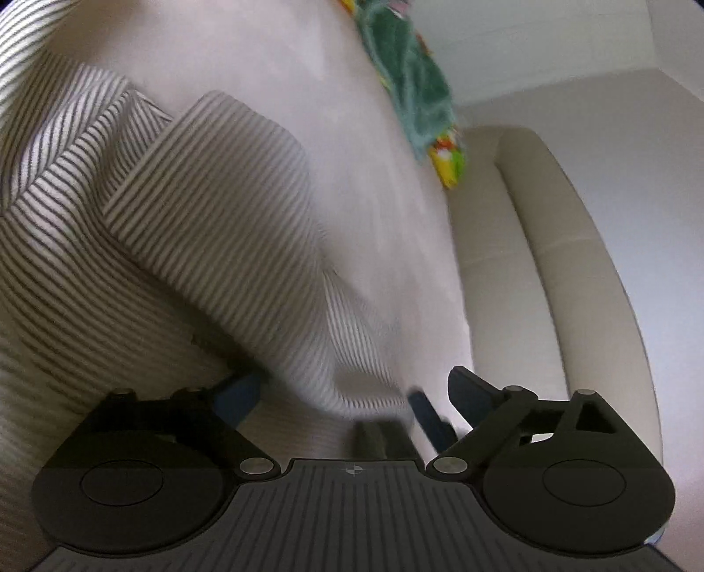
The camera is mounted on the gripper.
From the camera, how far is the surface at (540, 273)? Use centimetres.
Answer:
99.6 centimetres
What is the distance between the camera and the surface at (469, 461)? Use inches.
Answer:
2.5 inches
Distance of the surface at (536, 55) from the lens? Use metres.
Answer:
1.583 metres
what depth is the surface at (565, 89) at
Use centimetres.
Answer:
163.2 centimetres
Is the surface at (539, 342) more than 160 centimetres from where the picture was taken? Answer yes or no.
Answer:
No
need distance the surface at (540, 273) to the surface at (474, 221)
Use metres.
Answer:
0.328 metres
